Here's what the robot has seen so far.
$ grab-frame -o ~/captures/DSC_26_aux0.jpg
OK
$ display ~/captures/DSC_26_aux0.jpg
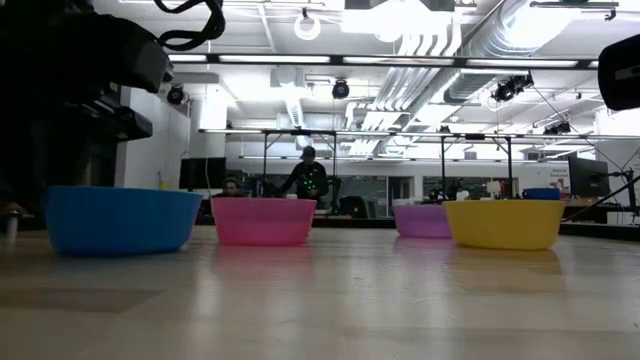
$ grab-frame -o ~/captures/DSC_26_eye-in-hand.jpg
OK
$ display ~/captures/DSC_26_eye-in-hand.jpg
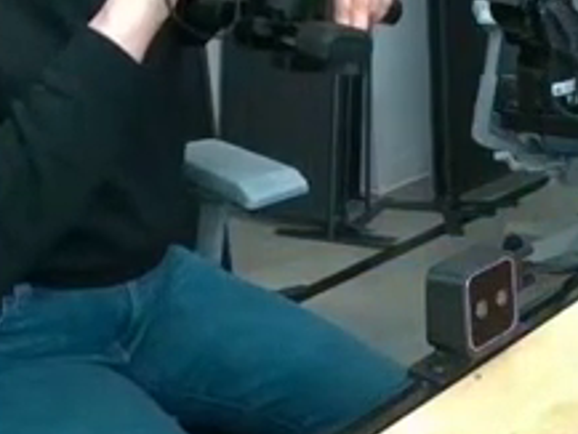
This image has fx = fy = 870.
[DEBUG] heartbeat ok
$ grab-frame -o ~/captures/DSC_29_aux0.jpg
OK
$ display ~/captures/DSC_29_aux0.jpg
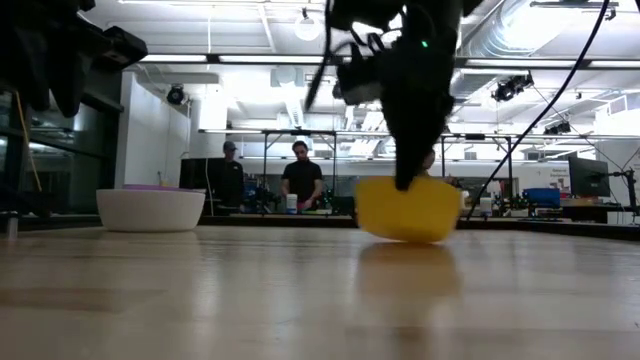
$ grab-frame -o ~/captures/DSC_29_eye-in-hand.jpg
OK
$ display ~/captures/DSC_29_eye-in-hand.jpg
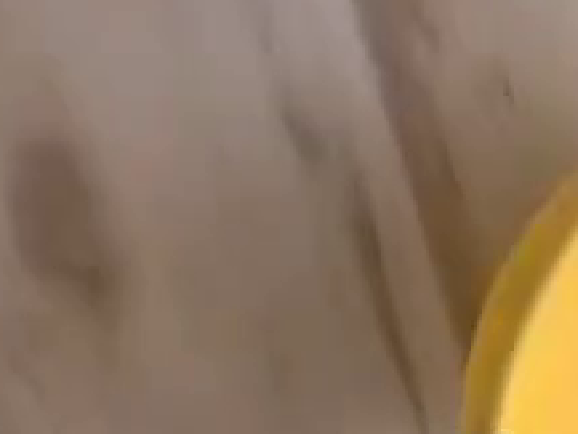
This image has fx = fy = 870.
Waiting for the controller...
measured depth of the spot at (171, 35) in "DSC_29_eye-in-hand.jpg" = 17 centimetres
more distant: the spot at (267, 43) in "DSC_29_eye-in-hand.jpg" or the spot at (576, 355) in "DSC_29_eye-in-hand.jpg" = The spot at (267, 43) in "DSC_29_eye-in-hand.jpg"
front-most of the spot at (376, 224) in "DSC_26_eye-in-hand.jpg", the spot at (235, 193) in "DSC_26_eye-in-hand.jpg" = The spot at (235, 193) in "DSC_26_eye-in-hand.jpg"
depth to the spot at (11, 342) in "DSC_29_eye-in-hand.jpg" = 18 centimetres
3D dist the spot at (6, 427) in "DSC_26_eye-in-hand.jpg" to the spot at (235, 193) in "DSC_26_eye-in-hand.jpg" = 27 centimetres
